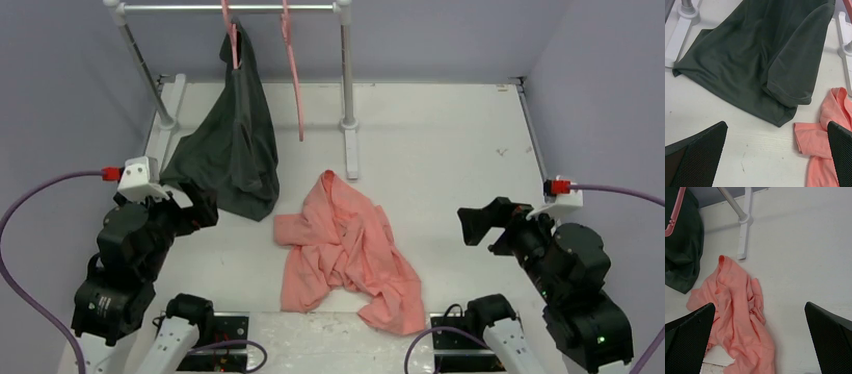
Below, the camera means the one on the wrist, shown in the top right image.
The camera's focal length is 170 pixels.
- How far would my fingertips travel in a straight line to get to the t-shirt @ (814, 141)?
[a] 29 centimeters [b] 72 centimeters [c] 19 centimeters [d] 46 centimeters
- a
